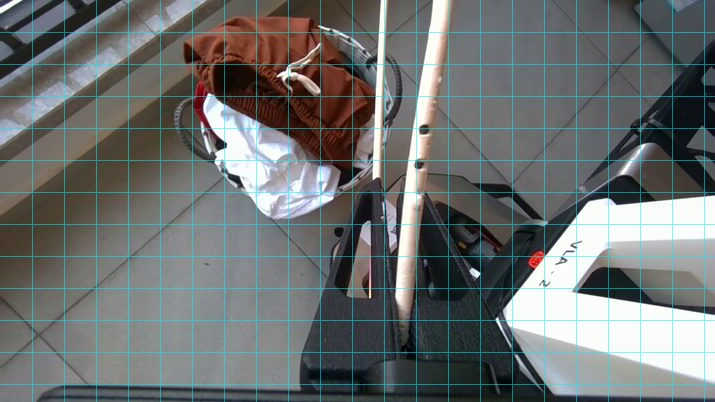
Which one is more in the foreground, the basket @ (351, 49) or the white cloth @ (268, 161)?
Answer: The white cloth.
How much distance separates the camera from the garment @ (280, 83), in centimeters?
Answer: Approximately 57.1 centimeters.
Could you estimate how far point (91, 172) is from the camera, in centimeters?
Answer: Approximately 94.4 centimeters.
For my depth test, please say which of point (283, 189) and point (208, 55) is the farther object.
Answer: Point (283, 189).
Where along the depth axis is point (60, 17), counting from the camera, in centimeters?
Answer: Approximately 66.6 centimeters.
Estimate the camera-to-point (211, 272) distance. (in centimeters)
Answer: Approximately 97.6 centimeters.
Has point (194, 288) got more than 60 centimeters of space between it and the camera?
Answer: Yep.
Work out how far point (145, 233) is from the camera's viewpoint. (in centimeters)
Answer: Approximately 95.8 centimeters.
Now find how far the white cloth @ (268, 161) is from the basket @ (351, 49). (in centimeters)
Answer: Approximately 30.1 centimeters.
